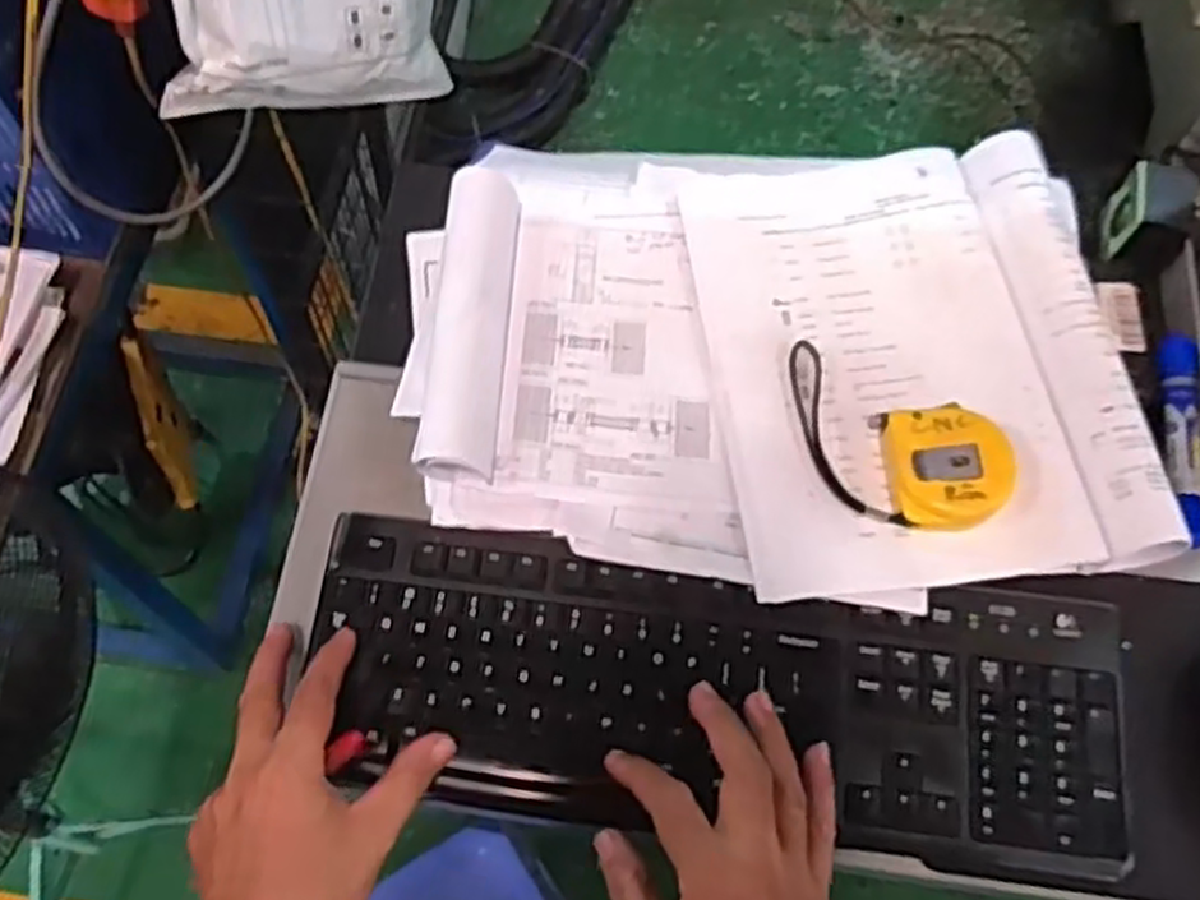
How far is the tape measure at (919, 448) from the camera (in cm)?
57.4
